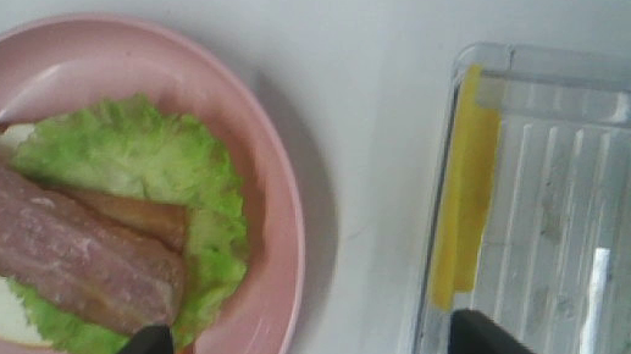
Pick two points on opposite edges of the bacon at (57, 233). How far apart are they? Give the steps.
True size ≈ 4.2 cm
Opposite edges: (30, 285), (75, 201)
Apparent size = √((75 - 30)² + (285 - 201)²) = 95 px
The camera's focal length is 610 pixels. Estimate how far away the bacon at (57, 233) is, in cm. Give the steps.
Depth = focal length · true size / apparent size = 610 · 4.2 / 95 = 27.0 cm
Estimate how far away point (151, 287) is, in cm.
26.2
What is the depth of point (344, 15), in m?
0.285
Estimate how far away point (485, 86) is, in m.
0.262
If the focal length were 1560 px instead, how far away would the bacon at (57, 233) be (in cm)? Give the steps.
Depth = focal length · true size / apparent size = 1560 · 4.2 / 95 = 69.0 cm
